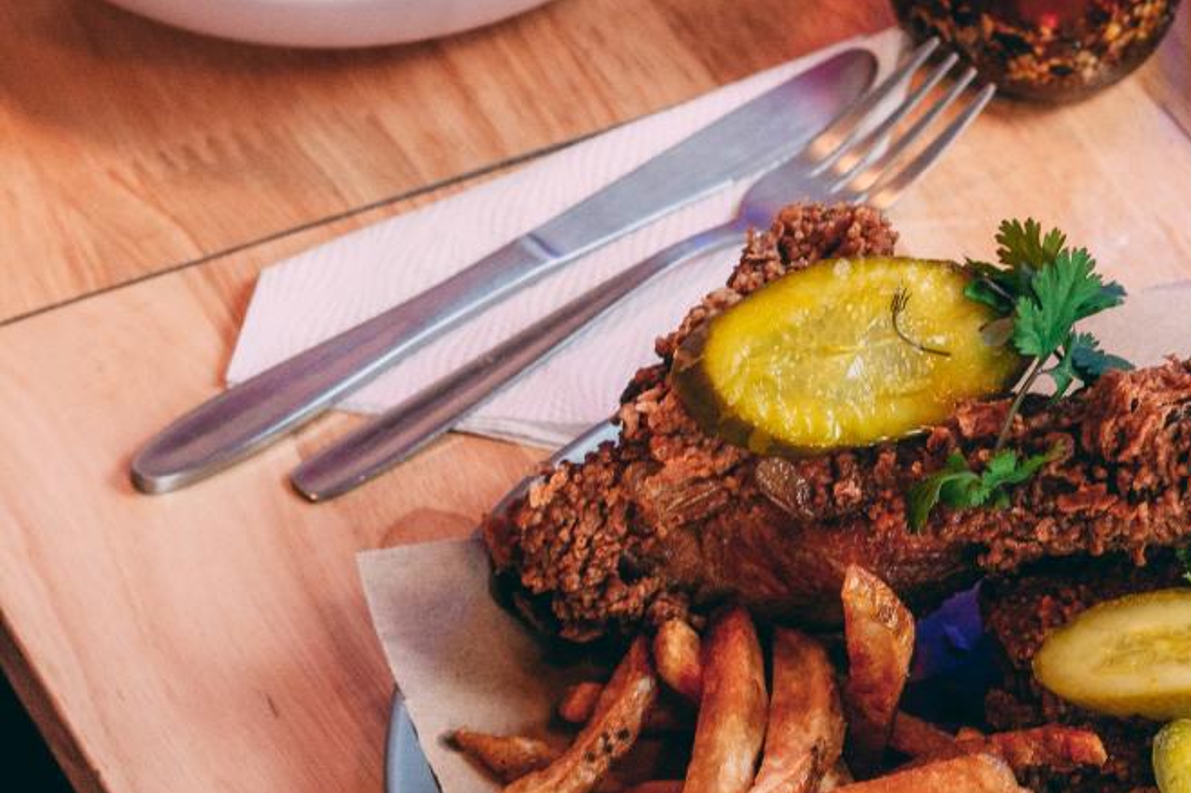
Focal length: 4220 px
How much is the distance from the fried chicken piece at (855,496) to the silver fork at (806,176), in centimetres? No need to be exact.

16 cm or so.

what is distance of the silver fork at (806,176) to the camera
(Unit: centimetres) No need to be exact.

98 cm from the camera.

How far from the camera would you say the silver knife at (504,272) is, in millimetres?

About 949 mm from the camera.

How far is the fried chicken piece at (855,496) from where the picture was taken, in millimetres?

It's about 831 mm away.

